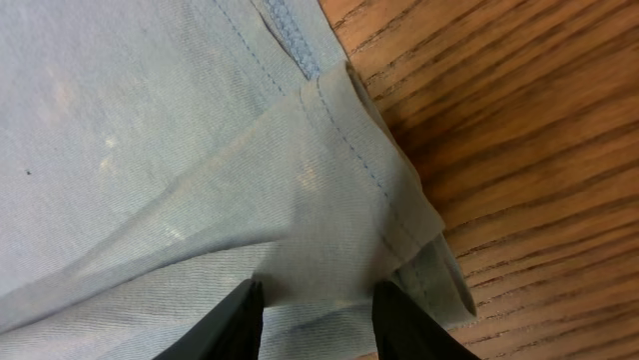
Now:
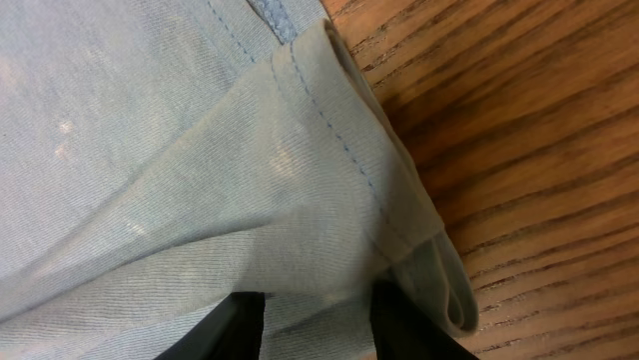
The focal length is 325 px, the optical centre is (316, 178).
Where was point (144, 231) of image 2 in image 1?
[180, 235]
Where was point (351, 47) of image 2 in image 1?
[365, 79]
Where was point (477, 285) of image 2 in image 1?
[471, 283]
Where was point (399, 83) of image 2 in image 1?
[405, 111]
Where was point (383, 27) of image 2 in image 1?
[392, 64]
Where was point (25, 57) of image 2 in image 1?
[79, 82]
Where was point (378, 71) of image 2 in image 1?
[387, 100]
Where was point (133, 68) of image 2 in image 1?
[174, 93]
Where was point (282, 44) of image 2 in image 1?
[306, 78]
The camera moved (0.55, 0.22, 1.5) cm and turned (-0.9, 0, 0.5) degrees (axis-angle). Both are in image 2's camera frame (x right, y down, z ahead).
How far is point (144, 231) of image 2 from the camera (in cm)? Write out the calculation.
Same point in image 1: (180, 235)
Lens distortion: small
With the camera's turn undone = (180, 235) rotated by (0.9, 0, -0.5) degrees = (181, 231)
Shift in x = 181 - 144 = 37 px
Pixels from centre = 181 - 316 = -135 px
Depth = (focal length * move right - pixels from centre * move ahead) / shift = (325 * 0.55 - (-135) * 1.5) / 37 = (178.75 - (-202.5)) / 37 = 381.25 / 37 = 10.3 cm
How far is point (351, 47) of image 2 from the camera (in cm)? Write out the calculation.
Same point in image 1: (365, 79)
Lens distortion: small
With the camera's turn undone = (365, 79) rotated by (0.9, 0, -0.5) degrees = (364, 73)
Shift in y = 73 - 47 = 26 px
Pixels from centre = 73 - 178 = -105 px
Depth = (focal length * move down - pixels from centre * move ahead) / shift = (325 * 0.22 - (-105) * 1.5) / 26 = (71.5 - (-157.5)) / 26 = 229 / 26 = 8.8 cm
